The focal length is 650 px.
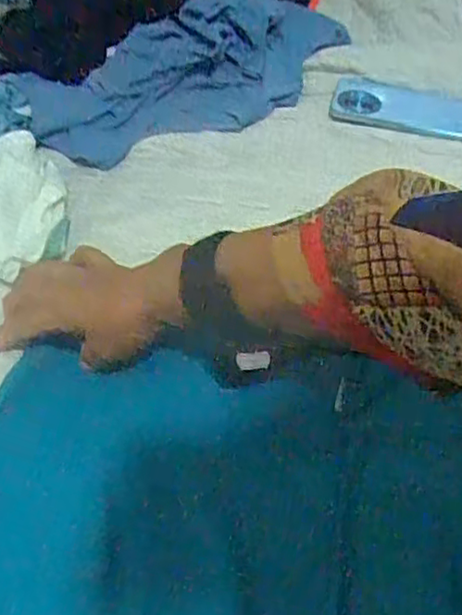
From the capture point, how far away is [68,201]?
626mm

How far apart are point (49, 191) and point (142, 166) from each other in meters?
0.10

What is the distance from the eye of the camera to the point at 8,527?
386mm

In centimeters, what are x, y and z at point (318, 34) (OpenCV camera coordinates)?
(9.7, -29.7, 73.4)

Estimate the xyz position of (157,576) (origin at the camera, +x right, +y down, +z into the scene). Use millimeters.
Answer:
(-44, 163, 384)

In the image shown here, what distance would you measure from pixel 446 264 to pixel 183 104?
475mm

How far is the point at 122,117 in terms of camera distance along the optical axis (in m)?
0.70

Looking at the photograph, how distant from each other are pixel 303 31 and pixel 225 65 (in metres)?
0.10

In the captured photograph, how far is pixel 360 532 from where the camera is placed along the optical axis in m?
0.39

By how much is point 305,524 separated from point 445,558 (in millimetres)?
87

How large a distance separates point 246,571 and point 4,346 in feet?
0.81

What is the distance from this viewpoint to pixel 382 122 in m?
0.64

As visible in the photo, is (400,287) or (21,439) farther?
(21,439)

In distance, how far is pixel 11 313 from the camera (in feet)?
1.66

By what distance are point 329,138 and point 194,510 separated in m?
0.40

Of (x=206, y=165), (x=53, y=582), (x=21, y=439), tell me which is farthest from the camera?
(x=206, y=165)

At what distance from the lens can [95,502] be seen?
40.1 cm

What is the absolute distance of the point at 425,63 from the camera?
0.75m

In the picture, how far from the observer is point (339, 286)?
0.33 m

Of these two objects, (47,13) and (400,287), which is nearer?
(400,287)

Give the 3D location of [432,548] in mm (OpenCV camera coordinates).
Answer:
(123, 148, 380)

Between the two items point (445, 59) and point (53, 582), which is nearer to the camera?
point (53, 582)

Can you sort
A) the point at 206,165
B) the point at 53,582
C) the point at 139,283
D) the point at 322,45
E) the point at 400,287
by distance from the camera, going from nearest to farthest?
1. the point at 400,287
2. the point at 53,582
3. the point at 139,283
4. the point at 206,165
5. the point at 322,45
